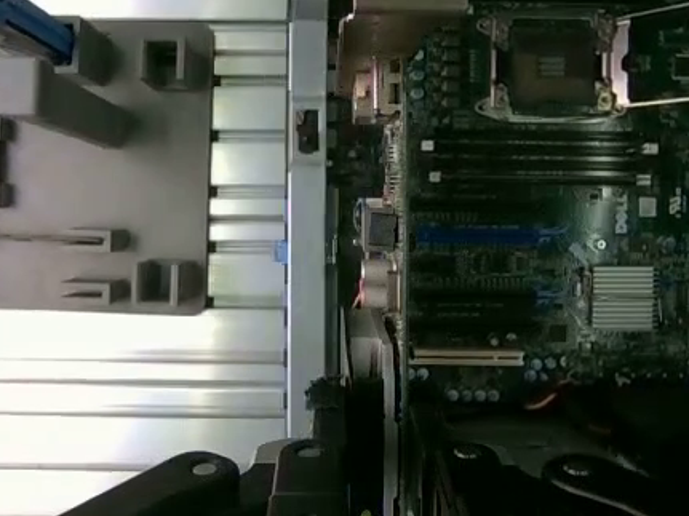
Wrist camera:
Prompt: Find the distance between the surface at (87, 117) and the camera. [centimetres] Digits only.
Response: 37.1

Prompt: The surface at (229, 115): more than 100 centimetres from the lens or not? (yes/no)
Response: No

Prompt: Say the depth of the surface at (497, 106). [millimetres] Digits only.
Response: 422

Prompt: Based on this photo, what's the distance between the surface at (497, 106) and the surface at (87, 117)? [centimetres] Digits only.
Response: 26.4

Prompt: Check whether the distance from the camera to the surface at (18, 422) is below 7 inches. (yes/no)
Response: No

